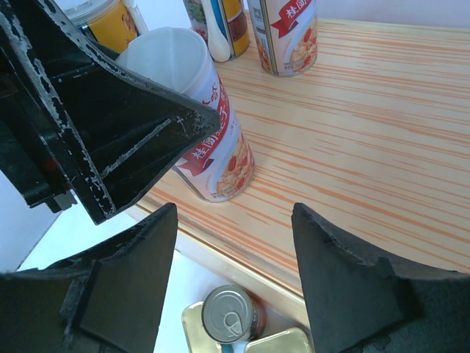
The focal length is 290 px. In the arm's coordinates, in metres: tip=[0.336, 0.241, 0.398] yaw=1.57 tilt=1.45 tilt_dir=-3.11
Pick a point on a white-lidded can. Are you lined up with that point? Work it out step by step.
White-lidded can: pixel (172, 56)
Spot straight below the gripper: (263, 252)
Error right in the picture ≈ -0.025 m
Error up in the picture ≈ 0.078 m
Picture right, in the arm's axes = (cos(yaw), sin(yaw)) = (cos(1.57), sin(1.57)) = (0.001, 1.000)
Picture up, in the arm's axes = (-sin(yaw), cos(yaw)) = (-1.000, 0.001)
Move = error right × picture right + error up × picture up = -0.025 × (0.001, 1.000) + 0.078 × (-1.000, 0.001) = (-0.078, -0.025) m
Goal = tip + move = (0.336, 0.241) + (-0.078, -0.025) = (0.258, 0.216) m
Distance to move = √((-0.078)² + (-0.025)²) = 0.082 m
Lined up (within 0.02 m)? 0.082 ≥ 0.02, so no
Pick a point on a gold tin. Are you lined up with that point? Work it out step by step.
Gold tin: pixel (292, 340)
Spot straight below the gripper: (263, 252)
Error right in the picture ≈ -0.012 m, ignoring height (the point only appears right of the landing spot because of the viewpoint)
Error up in the picture ≈ -0.051 m
Picture right, in the arm's axes = (cos(yaw), sin(yaw)) = (cos(1.57), sin(1.57)) = (0.001, 1.000)
Picture up, in the arm's axes = (-sin(yaw), cos(yaw)) = (-1.000, 0.001)
Move = error right × picture right + error up × picture up = -0.012 × (0.001, 1.000) + (-0.051) × (-1.000, 0.001) = (0.051, -0.012) m
Goal = tip + move = (0.336, 0.241) + (0.051, -0.012) = (0.387, 0.229) m
Distance to move = √(0.051² + (-0.012)²) = 0.052 m
Lined up (within 0.02 m)? 0.052 ≥ 0.02, so no
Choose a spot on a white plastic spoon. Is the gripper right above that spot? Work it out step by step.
White plastic spoon: pixel (219, 48)
Spot straight below the gripper: (263, 252)
Error right in the picture ≈ -0.035 m
Error up in the picture ≈ 0.231 m
Picture right, in the arm's axes = (cos(yaw), sin(yaw)) = (cos(1.57), sin(1.57)) = (0.001, 1.000)
Picture up, in the arm's axes = (-sin(yaw), cos(yaw)) = (-1.000, 0.001)
Move = error right × picture right + error up × picture up = -0.035 × (0.001, 1.000) + 0.231 × (-1.000, 0.001) = (-0.231, -0.035) m
Goal = tip + move = (0.336, 0.241) + (-0.231, -0.035) = (0.105, 0.206) m
Distance to move = √((-0.231)² + (-0.035)²) = 0.234 m
Lined up (within 0.02 m)? 0.234 ≥ 0.02, so no
